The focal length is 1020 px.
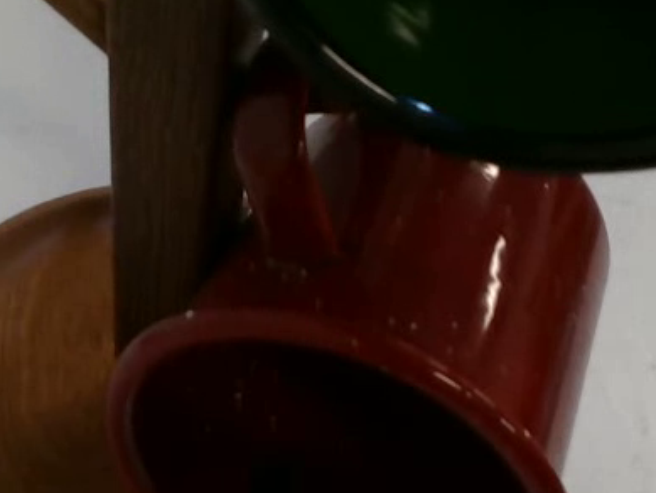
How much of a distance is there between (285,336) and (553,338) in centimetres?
5.7

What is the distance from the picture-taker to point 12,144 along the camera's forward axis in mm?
366

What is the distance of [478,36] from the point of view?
127 mm

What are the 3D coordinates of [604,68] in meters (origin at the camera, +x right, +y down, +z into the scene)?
(0.032, -0.021, 0.121)

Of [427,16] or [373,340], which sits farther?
[373,340]

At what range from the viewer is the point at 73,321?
29.9cm

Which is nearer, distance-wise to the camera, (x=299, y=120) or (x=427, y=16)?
(x=427, y=16)

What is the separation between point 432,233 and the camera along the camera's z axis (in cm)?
19.9

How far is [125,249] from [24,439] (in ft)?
0.294

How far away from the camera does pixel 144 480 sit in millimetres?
227

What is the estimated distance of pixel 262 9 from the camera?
12.6 cm

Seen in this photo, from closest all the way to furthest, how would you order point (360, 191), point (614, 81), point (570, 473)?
1. point (614, 81)
2. point (360, 191)
3. point (570, 473)

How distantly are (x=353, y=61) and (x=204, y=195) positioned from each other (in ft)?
0.253

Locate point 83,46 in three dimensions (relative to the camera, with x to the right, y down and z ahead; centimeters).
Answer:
(-9.4, -7.7, 40.2)

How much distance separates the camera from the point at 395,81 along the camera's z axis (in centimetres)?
12.6

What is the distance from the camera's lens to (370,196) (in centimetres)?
20.3

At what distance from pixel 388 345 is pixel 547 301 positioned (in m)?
0.043

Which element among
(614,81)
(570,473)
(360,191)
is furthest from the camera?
(570,473)

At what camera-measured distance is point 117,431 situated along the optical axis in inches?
8.47

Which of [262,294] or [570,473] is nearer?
[262,294]

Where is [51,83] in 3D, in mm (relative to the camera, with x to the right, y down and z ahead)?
(-103, -61, 387)
